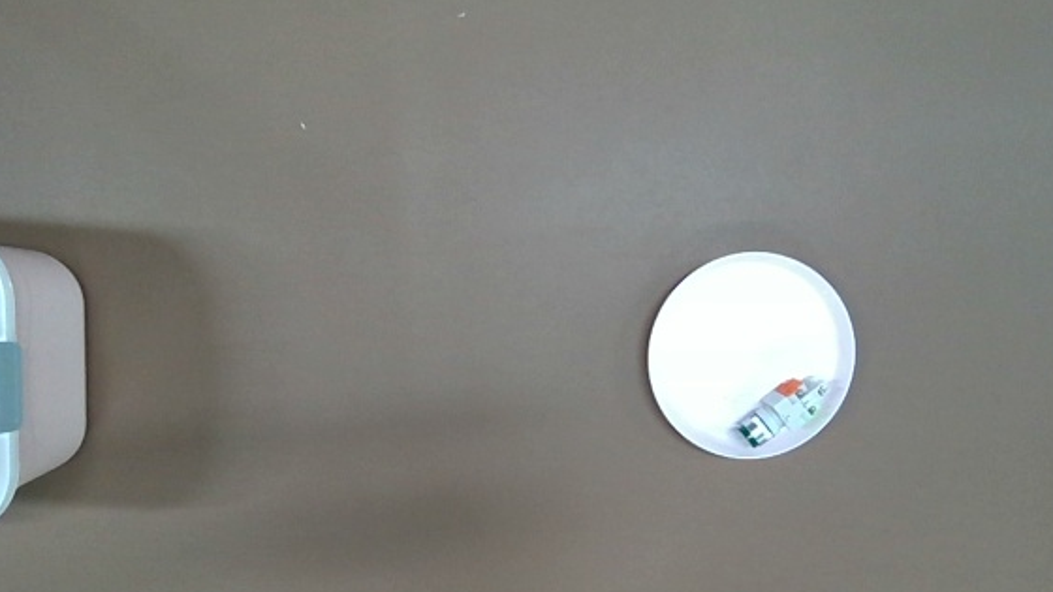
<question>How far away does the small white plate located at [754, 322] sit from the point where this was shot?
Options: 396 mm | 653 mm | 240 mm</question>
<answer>653 mm</answer>
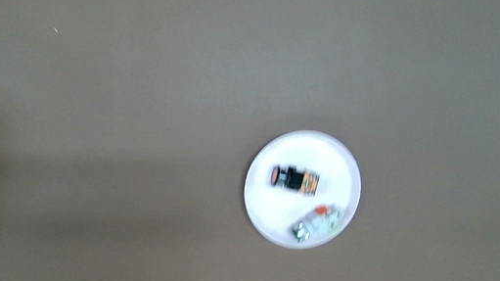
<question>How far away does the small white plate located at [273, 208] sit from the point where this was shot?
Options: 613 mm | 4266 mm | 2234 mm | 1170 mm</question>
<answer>613 mm</answer>
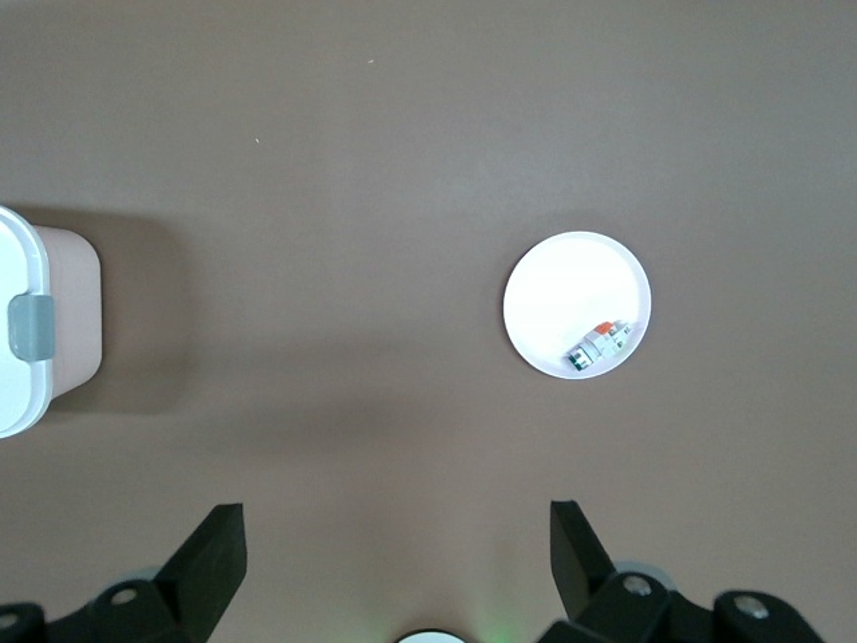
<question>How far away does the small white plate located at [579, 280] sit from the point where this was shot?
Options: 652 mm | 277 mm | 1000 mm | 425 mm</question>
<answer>652 mm</answer>
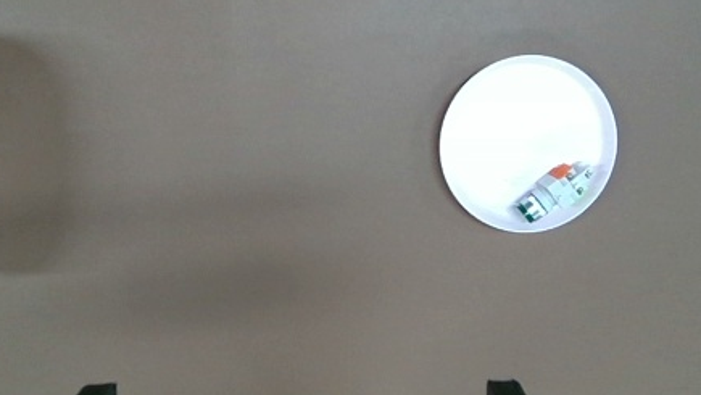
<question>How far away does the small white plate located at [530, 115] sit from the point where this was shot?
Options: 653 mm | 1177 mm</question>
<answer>653 mm</answer>
